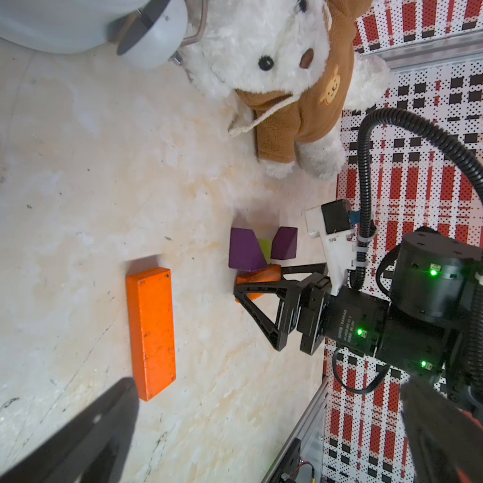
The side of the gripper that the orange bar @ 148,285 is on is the left.
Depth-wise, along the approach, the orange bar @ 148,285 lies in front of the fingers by 0.097 meters.
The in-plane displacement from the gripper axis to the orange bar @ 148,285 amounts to 0.086 meters left and 0.028 meters down.
